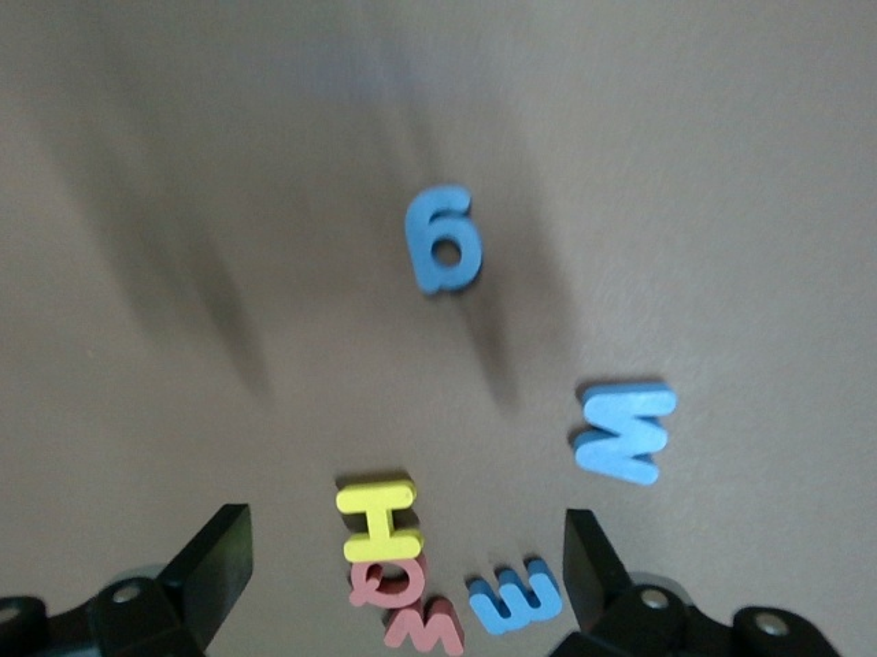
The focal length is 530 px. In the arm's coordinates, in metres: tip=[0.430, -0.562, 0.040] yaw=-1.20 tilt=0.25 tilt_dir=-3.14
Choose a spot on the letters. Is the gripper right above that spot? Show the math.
Letters: pixel (515, 605)
Where the gripper would land: (427, 453)
Error right in the image ≈ 0.036 m
Error up in the image ≈ -0.069 m
Image right, in the arm's axes = (cos(yaw), sin(yaw)) = (cos(-1.20), sin(-1.20)) = (0.362, -0.932)
Image up, in the arm's axes = (-sin(yaw), cos(yaw)) = (0.932, 0.362)
Move = error right × image right + error up × image up = 0.036 × (0.362, -0.932) + (-0.069) × (0.932, 0.362) = (-0.051, -0.059) m
New position = tip + move = (0.430, -0.562) + (-0.051, -0.059) = (0.379, -0.621) m
Distance to move = √((-0.051)² + (-0.059)²) = 0.078 m
Lined up (within 0.02 m)? 0.078 ≥ 0.02, so no
